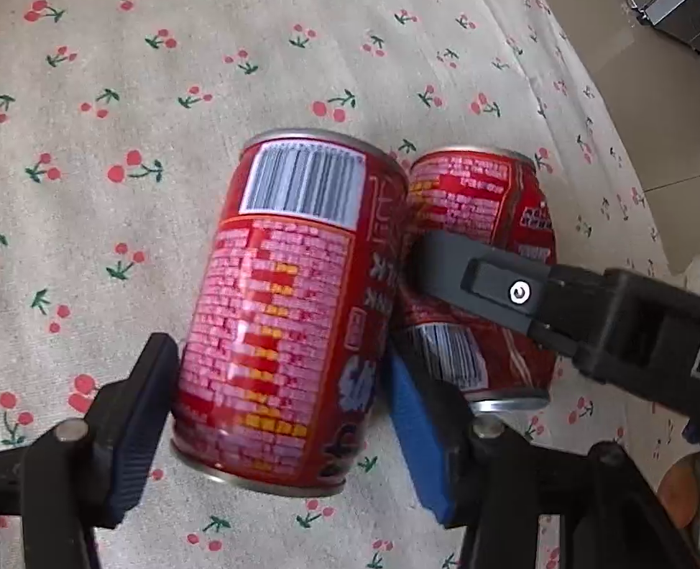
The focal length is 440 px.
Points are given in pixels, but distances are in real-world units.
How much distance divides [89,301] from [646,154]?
1.122 m

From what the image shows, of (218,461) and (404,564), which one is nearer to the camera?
(218,461)

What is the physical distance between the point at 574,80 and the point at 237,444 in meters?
0.288

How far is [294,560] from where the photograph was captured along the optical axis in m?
0.128

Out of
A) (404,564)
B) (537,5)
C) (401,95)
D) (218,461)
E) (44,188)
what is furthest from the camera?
(537,5)

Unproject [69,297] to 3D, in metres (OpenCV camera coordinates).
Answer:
(-0.084, 0.006, 0.114)

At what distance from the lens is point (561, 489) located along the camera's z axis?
74 millimetres

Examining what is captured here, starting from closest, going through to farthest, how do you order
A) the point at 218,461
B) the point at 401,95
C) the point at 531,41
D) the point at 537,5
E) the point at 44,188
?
the point at 218,461
the point at 44,188
the point at 401,95
the point at 531,41
the point at 537,5

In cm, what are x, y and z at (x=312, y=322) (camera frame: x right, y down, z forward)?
(-0.8, 0.8, 9.6)

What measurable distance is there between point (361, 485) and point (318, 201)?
98mm

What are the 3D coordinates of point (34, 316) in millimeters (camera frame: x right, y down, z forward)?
(-94, 12, 109)

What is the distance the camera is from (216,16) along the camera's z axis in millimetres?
147

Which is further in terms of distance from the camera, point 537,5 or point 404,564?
point 537,5

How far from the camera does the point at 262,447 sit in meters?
0.092

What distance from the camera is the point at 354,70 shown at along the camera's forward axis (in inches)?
6.55

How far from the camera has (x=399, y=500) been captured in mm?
145

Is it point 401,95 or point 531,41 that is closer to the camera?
point 401,95

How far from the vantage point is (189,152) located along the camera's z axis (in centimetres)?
13.6

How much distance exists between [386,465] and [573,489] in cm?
8.1

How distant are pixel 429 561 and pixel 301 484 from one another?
0.091 m

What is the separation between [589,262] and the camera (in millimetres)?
201

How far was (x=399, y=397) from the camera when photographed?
0.349ft

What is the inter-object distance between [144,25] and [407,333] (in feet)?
0.479
